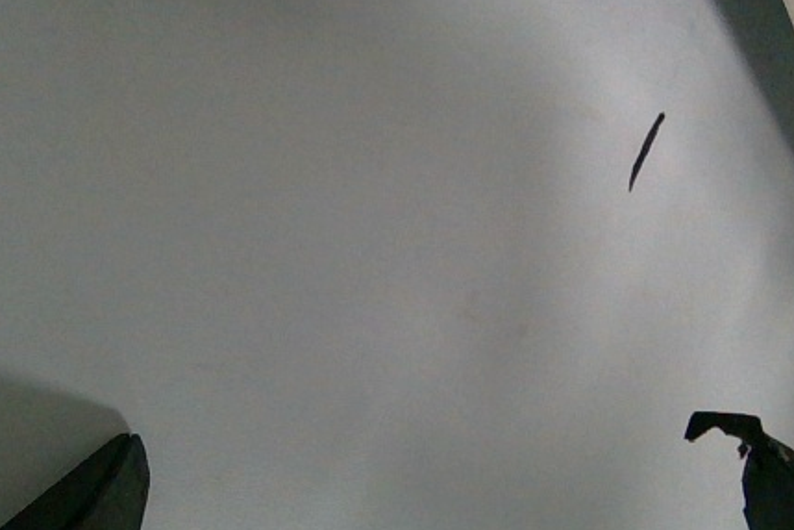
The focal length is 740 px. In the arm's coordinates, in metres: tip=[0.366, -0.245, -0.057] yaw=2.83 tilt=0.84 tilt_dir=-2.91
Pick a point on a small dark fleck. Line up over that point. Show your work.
Small dark fleck: at (645, 151)
Where the gripper would land: (300, 397)
Error right in the image ≈ 0.102 m
Error up in the image ≈ 0.045 m
Image right, in the arm's axes = (cos(yaw), sin(yaw)) = (cos(2.83), sin(2.83)) = (-0.952, 0.307)
Image up, in the arm's axes = (-sin(yaw), cos(yaw)) = (-0.307, -0.952)
Move = error right × image right + error up × image up = 0.102 × (-0.952, 0.307) + 0.045 × (-0.307, -0.952) = (-0.111, -0.012) m
Target = tip + move = (0.366, -0.245) + (-0.111, -0.012) = (0.255, -0.257) m
Length of the move = √((-0.111)² + (-0.012)²) = 0.112 m
Lined up to begin with (within 0.02 m)? 0.112 ≥ 0.02, so no
